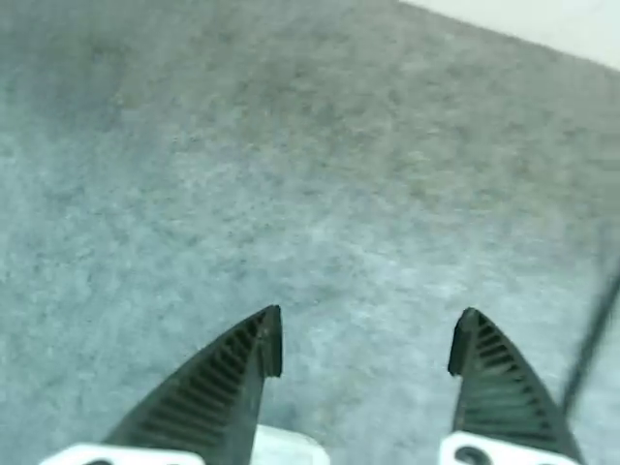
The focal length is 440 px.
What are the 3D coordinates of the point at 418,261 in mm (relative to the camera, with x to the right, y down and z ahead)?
(38, 11, 166)

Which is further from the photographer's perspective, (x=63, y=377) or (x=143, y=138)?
(x=143, y=138)

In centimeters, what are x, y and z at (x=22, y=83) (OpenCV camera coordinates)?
(-10.9, -5.5, 16.2)

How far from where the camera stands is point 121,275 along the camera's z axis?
0.491 feet

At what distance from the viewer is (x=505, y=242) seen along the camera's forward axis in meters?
0.173

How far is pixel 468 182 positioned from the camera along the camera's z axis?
17.7 cm

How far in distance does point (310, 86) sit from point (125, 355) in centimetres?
12.2

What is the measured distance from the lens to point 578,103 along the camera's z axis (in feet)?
0.640

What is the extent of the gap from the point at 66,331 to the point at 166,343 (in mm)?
32

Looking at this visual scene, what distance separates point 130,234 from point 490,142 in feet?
0.481

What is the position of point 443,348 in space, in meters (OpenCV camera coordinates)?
(0.046, 0.042, 0.158)

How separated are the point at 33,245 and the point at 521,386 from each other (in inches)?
5.99

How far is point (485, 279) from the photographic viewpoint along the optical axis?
6.60 inches

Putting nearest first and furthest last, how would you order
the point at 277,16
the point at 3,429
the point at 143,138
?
the point at 3,429
the point at 143,138
the point at 277,16

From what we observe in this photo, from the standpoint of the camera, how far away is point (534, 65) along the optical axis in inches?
7.77

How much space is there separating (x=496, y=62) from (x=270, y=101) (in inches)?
4.05

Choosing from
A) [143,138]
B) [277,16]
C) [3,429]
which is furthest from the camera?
[277,16]

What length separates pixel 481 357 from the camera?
100mm

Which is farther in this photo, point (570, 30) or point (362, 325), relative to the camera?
point (570, 30)

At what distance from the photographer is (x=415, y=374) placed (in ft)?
0.508

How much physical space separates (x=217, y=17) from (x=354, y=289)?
124mm

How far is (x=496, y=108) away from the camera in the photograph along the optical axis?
189 mm
